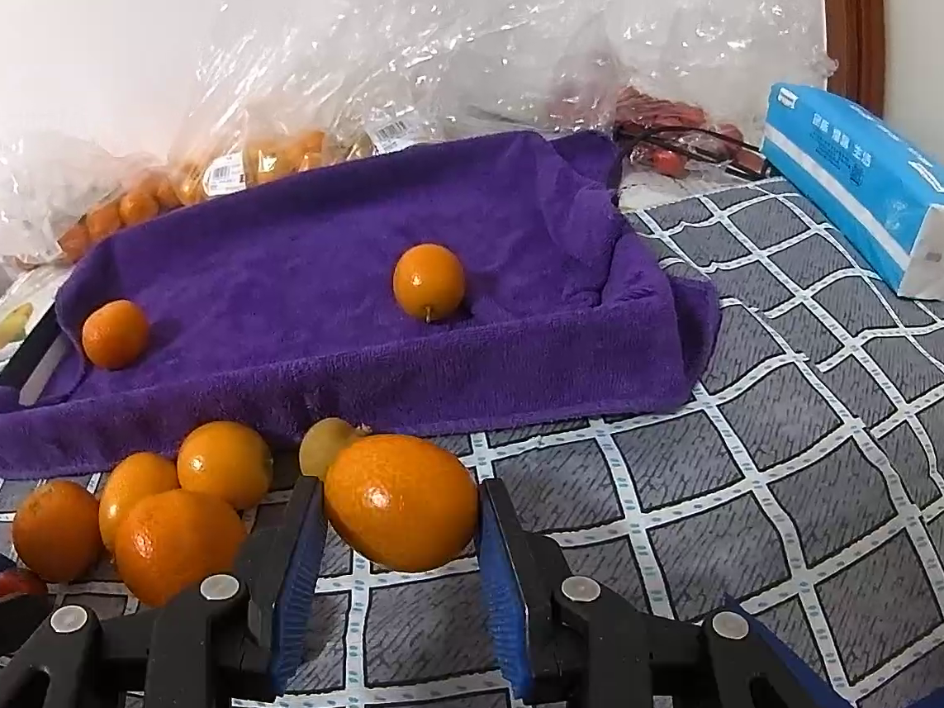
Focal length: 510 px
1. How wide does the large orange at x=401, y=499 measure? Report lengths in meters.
Best guess: 0.035 meters.
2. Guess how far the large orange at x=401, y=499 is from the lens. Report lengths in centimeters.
I'd estimate 10.0 centimeters.
